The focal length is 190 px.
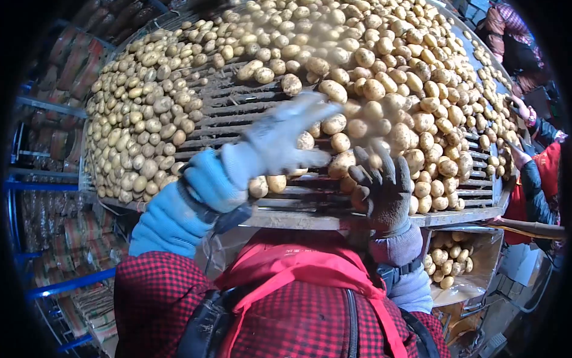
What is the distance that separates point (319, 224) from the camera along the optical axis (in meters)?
0.37

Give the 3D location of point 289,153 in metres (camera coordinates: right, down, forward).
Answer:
(0.005, -0.034, 0.246)

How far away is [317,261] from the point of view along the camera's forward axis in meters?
0.26

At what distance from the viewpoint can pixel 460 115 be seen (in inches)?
12.02

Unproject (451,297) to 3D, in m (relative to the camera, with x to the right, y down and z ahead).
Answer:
(0.542, 0.386, 0.328)

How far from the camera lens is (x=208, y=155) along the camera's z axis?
22.4 centimetres

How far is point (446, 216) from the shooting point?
0.33 metres

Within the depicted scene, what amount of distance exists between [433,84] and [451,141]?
0.501ft

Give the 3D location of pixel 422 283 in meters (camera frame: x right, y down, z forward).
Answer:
(0.272, 0.206, 0.255)

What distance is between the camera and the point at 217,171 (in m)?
0.22

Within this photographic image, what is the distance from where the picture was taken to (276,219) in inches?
14.94

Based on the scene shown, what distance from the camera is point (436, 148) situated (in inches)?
14.12

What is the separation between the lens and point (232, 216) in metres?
0.28

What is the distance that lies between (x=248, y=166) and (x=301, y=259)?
15.2 cm

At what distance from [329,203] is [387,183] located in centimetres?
14.7

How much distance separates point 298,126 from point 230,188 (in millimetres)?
117

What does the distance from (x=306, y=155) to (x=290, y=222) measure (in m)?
0.17
